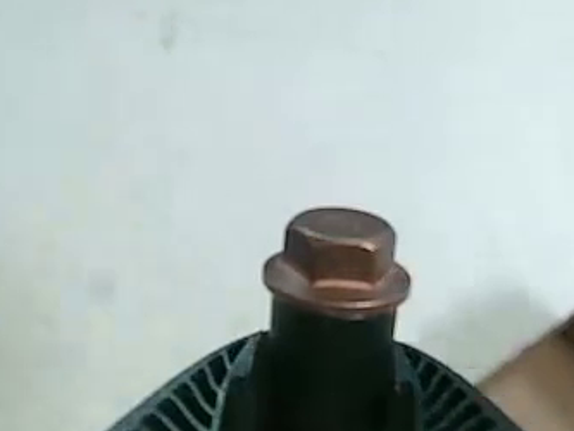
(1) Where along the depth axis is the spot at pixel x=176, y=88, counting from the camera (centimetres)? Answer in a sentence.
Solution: In this image, the depth of the spot at pixel x=176, y=88 is roughly 35.7 centimetres.
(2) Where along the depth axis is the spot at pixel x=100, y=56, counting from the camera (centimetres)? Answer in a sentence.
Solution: In this image, the depth of the spot at pixel x=100, y=56 is roughly 36.2 centimetres.
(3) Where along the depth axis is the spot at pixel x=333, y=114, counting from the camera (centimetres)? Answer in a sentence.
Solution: In this image, the depth of the spot at pixel x=333, y=114 is roughly 35.9 centimetres.
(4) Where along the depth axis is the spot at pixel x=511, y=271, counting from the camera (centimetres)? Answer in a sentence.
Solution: In this image, the depth of the spot at pixel x=511, y=271 is roughly 32.9 centimetres.
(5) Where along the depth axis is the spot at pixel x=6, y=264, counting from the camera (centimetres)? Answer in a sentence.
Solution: In this image, the depth of the spot at pixel x=6, y=264 is roughly 31.0 centimetres.
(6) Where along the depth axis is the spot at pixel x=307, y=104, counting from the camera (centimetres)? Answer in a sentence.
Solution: In this image, the depth of the spot at pixel x=307, y=104 is roughly 36.0 centimetres.
